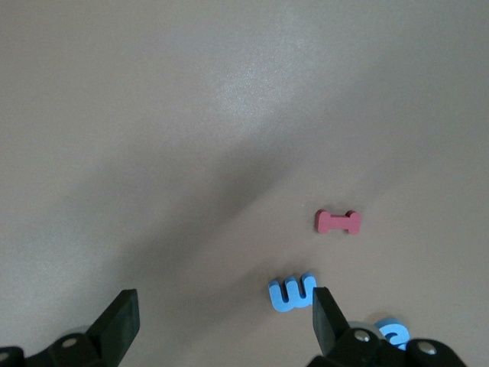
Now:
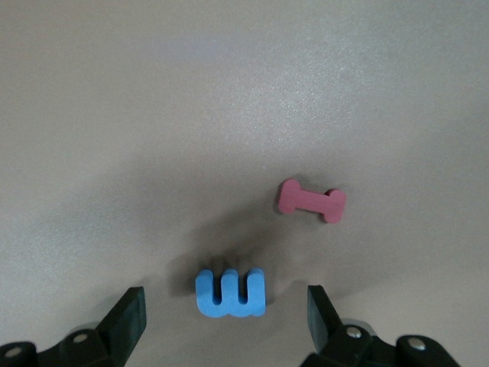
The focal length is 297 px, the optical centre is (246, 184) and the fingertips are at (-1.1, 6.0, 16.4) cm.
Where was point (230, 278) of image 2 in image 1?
[292, 283]
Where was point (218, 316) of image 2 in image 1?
[288, 310]
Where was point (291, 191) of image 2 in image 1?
[325, 219]
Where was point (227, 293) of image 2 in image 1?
[291, 293]
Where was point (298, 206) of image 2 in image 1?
[330, 228]
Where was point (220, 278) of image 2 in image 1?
[284, 284]
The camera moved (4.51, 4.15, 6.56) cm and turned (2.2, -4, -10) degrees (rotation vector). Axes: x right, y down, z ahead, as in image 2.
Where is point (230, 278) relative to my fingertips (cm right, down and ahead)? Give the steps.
Match in image 1: (292, 283)
Lens distortion: small
Without the rotation = (292, 283) rotated by (-2.2, 4, 10) degrees = (295, 306)
Shift in x = 295 − 230 = 65 px
Pixels from centre = 295 − 246 = 49 px
Depth = (focal length × move right − pixels from centre × move ahead) / shift = (297 × 4.51 − 49 × 6.56) / 65 = (1339.47 − 321.44) / 65 = 1018.03 / 65 = 15.7 cm
Right of the camera = (x − centre x) × depth / focal length = (230 − 246) × 15.7 / 297 = -0.8 cm
Down from the camera = (y − centre y) × depth / focal length = (278 − 184) × 15.7 / 297 = 5.0 cm
From the fingertips = (right, down, depth) − fingertips = (-0.8, 5.0, 15.7) − (-1.1, 6.0, 16.4) = (0.3, -1.0, -0.7) cm
If I closed now, would that point be between the fingertips? maybe
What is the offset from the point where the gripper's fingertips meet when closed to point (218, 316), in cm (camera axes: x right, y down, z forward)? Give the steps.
Match in image 1: (288, 310)
Lens distortion: small
Without the rotation = (288, 310) rotated by (-2.2, 4, 10) degrees = (286, 332)
Shift in x = 286 − 218 = 68 px
Pixels from centre = 286 − 246 = 40 px
Depth = (focal length × move right − pixels from centre × move ahead) / shift = (297 × 4.51 − 40 × 6.56) / 68 = (1339.47 − 262.4) / 68 = 1077.07 / 68 = 15.8 cm
Right of the camera = (x − centre x) × depth / focal length = (218 − 246) × 15.8 / 297 = -1.5 cm
Down from the camera = (y − centre y) × depth / focal length = (316 − 184) × 15.8 / 297 = 7.0 cm
From the fingertips = (right, down, depth) − fingertips = (-1.5, 7.0, 15.8) − (-1.1, 6.0, 16.4) = (-0.4, 1.0, -0.6) cm
If I closed now, would that point be between the fingertips? maybe
